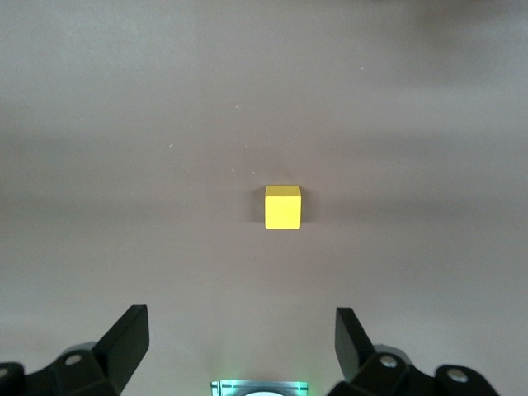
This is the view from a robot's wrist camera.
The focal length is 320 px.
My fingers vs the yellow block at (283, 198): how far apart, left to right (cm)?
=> right by 3.7
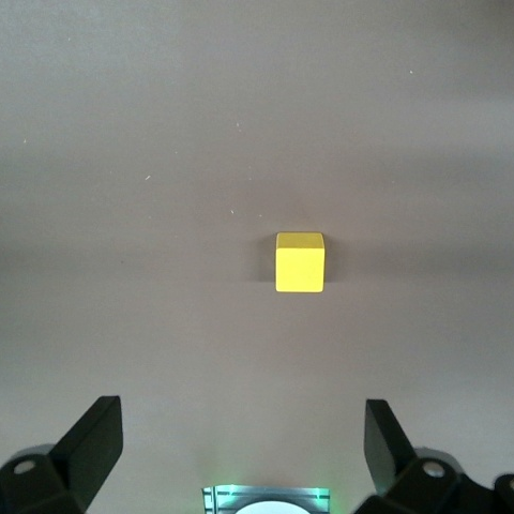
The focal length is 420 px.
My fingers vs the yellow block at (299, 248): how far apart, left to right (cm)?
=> right by 3.8
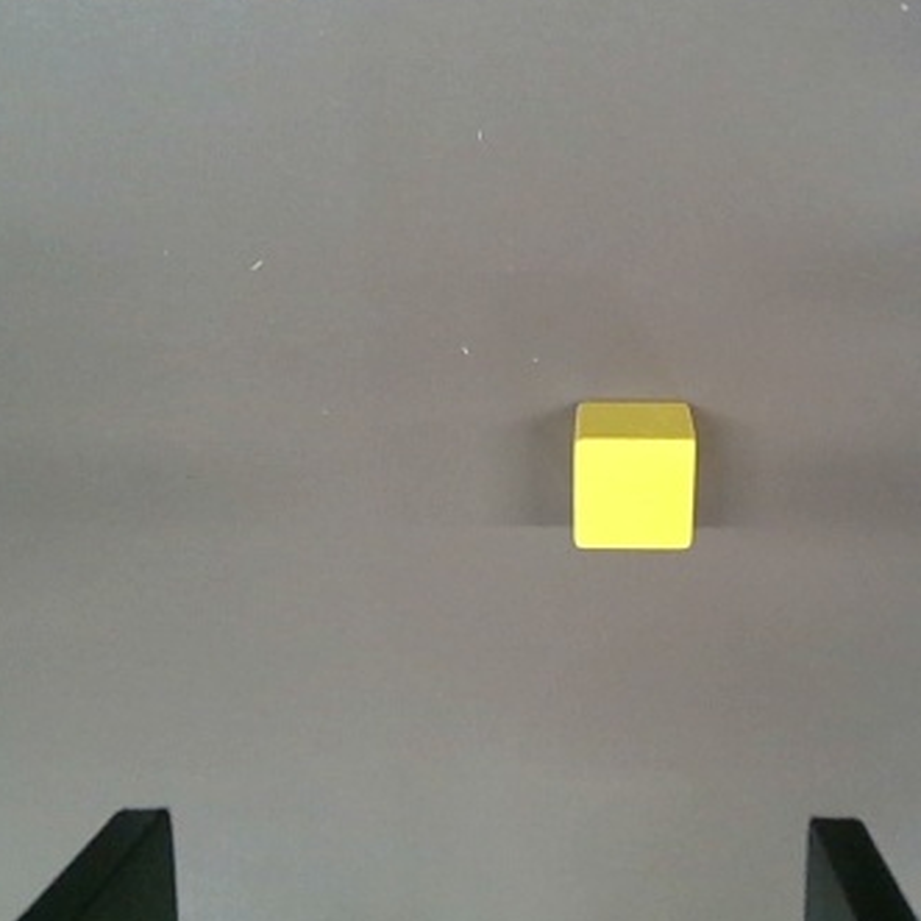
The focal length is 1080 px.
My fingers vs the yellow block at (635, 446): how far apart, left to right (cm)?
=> right by 3.9
